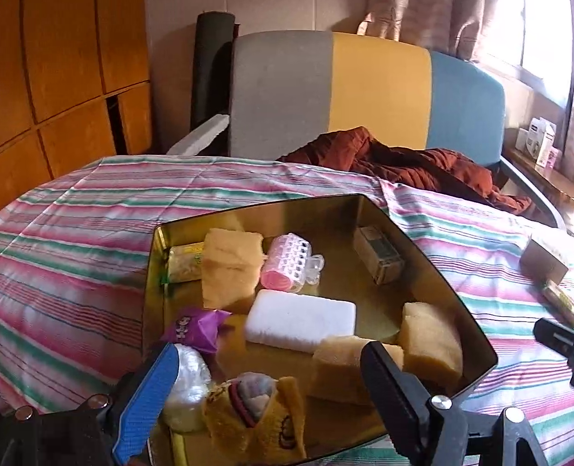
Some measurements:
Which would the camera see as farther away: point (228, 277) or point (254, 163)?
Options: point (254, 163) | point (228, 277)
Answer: point (254, 163)
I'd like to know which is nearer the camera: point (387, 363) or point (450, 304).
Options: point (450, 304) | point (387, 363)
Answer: point (387, 363)
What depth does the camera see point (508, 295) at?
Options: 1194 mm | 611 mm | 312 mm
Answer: 312 mm
